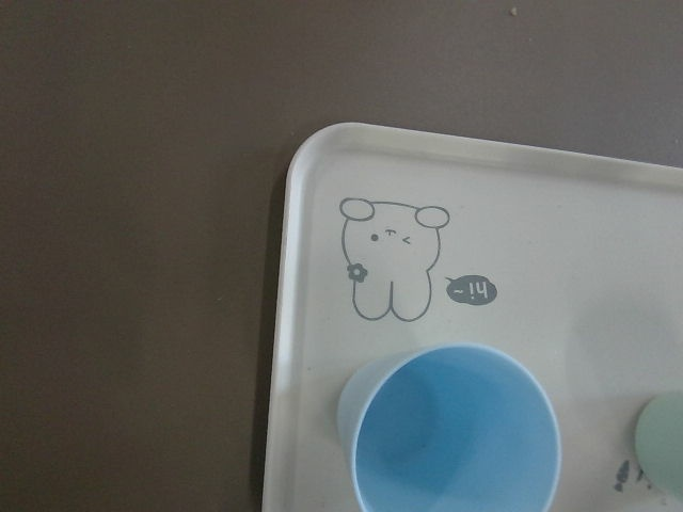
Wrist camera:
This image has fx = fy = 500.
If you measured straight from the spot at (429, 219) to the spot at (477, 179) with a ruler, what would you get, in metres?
0.037 m.

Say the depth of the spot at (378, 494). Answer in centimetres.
23.2 cm.

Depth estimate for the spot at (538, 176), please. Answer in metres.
0.282 m.

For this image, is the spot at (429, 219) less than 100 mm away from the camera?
No.

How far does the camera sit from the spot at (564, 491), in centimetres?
26.2 cm.

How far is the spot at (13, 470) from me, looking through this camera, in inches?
8.5 in.

